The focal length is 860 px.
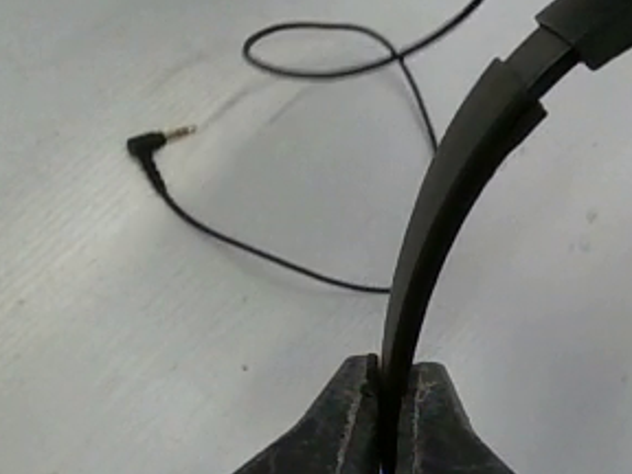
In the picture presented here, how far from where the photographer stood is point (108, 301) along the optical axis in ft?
1.10

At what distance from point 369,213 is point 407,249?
0.25 metres

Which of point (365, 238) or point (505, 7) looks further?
point (505, 7)

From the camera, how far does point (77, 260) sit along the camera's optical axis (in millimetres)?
337

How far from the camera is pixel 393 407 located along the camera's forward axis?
0.13 meters

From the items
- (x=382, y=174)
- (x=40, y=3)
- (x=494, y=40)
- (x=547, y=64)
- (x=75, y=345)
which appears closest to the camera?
(x=547, y=64)

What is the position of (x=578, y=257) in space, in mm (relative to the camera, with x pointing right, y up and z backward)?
(127, -10, -405)

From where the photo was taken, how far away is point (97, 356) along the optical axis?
0.33m

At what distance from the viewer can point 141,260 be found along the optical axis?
343 mm

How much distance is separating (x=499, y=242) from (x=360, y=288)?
73 mm

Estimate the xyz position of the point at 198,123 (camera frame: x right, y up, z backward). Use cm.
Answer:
(-4.6, 4.5, -36.1)

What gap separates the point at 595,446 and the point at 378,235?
14.4 cm

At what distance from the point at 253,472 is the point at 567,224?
33.9 centimetres

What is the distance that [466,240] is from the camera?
38.8 centimetres

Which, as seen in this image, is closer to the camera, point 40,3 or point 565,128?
point 40,3

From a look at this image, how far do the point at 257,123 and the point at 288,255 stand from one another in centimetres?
5.7

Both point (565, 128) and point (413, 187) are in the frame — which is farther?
point (565, 128)

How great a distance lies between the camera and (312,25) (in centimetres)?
38.6

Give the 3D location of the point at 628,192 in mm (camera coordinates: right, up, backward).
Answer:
(158, 23, -422)

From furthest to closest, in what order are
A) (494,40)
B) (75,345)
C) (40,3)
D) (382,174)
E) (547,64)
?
1. (494,40)
2. (382,174)
3. (40,3)
4. (75,345)
5. (547,64)

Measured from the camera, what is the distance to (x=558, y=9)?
110 millimetres

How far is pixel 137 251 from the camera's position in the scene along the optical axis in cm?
34.4

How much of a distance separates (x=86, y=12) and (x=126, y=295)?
0.371ft
